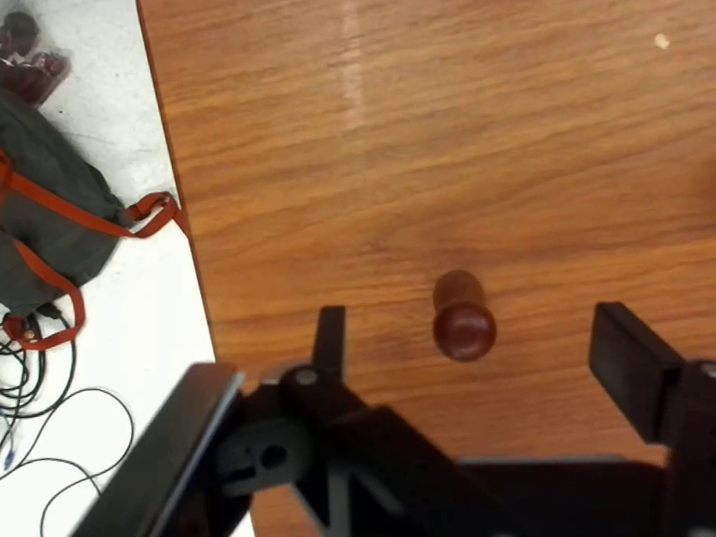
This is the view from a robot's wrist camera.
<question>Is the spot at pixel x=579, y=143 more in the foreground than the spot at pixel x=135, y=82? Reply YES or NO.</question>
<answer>YES</answer>
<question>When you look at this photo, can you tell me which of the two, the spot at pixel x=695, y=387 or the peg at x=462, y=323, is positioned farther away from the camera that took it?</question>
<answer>the peg at x=462, y=323</answer>
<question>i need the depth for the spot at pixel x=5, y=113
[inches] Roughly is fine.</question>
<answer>38 inches</answer>
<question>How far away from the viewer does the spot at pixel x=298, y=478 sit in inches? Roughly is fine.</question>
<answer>5 inches</answer>
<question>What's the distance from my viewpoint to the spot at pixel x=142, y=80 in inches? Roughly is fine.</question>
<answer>41 inches</answer>
